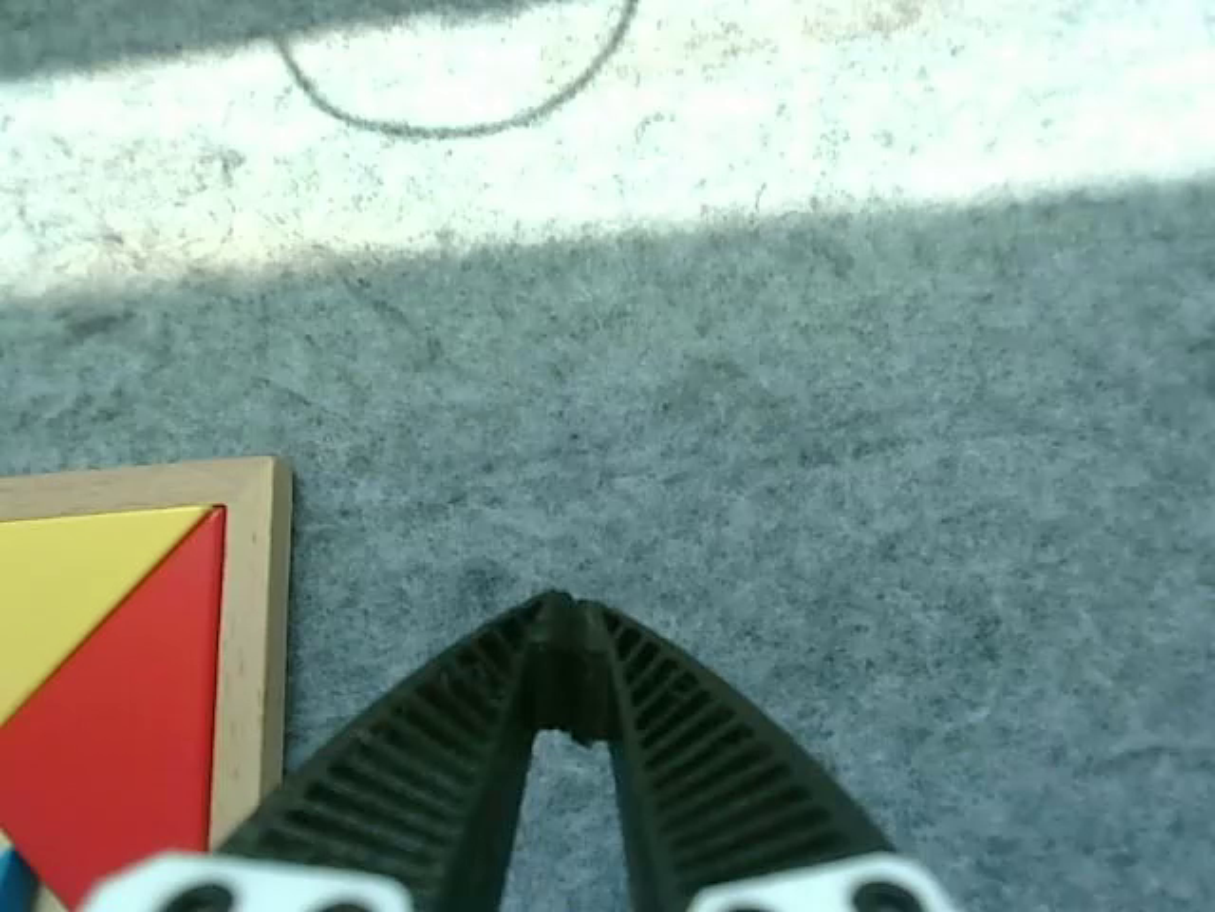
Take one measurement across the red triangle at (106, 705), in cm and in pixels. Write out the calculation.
Physical span ~ 3.7 cm
Edges: (27, 701), (212, 711)
Apparent span = sqrt((212 - 27)**2 + (711 - 701)**2) = 185 px
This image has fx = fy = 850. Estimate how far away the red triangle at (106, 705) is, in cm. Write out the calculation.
Depth = focal length * physical span / apparent span = 850 * 3.7 / 185 = 17.0 cm
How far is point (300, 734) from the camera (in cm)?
16.7
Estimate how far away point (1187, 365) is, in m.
0.174
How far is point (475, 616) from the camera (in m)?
0.170
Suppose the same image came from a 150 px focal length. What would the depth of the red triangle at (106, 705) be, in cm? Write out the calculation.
Depth = focal length * physical span / apparent span = 150 * 3.7 / 185 = 3.0 cm
